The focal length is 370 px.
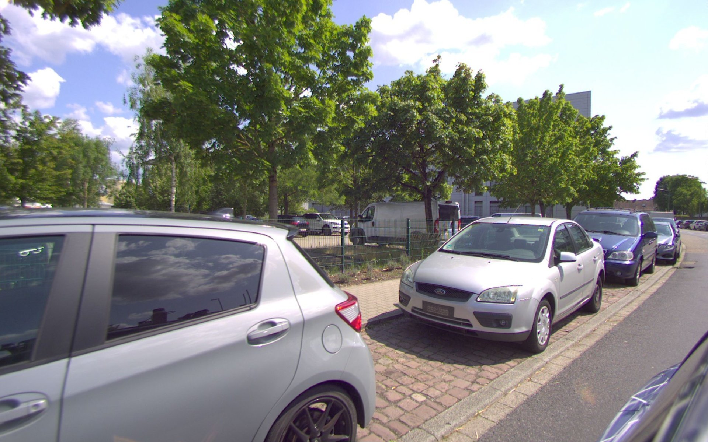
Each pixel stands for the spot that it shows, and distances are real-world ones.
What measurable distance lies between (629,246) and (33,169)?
2487 centimetres

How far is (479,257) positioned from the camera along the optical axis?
15.4 feet

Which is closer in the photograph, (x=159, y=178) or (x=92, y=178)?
(x=159, y=178)

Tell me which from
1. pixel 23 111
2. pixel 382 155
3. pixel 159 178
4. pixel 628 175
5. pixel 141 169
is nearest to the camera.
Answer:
pixel 382 155

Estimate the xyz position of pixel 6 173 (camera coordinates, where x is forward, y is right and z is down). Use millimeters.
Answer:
(16743, -15678, -1903)

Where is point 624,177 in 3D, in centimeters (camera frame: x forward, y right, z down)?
(2946, 2217, -307)

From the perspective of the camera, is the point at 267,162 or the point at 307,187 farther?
the point at 307,187

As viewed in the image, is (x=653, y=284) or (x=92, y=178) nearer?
(x=653, y=284)

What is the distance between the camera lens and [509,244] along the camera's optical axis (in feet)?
19.9

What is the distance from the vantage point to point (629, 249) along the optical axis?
8.21m

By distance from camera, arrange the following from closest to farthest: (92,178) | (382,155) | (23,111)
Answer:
(382,155) → (23,111) → (92,178)

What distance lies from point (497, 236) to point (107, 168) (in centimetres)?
3830

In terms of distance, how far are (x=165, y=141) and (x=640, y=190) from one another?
34.2 metres

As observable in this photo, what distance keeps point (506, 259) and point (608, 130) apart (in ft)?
106

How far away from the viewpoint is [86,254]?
56.3 inches

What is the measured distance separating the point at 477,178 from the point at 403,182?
10.1ft

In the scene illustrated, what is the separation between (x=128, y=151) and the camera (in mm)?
21381

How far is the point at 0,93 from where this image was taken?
255 inches

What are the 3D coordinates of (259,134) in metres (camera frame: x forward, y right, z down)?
(6.92, -1.70, -1.49)

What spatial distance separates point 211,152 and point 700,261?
669 inches

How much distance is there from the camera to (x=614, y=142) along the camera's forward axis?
2963 cm

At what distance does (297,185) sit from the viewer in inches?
988

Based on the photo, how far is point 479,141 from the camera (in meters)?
11.8
